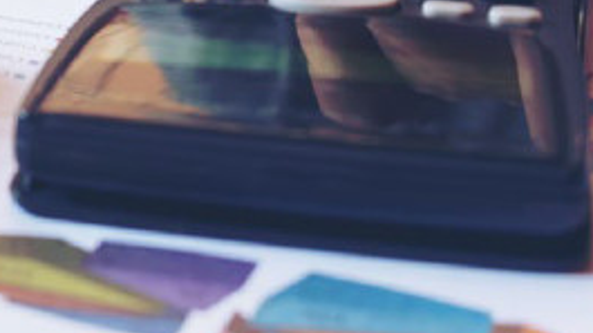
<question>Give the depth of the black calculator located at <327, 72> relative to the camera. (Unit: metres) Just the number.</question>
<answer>0.317</answer>
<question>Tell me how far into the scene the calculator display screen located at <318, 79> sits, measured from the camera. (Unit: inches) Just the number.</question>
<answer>12.4</answer>
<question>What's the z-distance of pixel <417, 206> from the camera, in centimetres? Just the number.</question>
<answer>29.3</answer>
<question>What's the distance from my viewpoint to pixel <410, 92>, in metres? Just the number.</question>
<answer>0.311</answer>
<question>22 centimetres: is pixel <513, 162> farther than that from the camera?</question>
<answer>Yep.</answer>
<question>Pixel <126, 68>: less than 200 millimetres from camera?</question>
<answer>Nope.</answer>
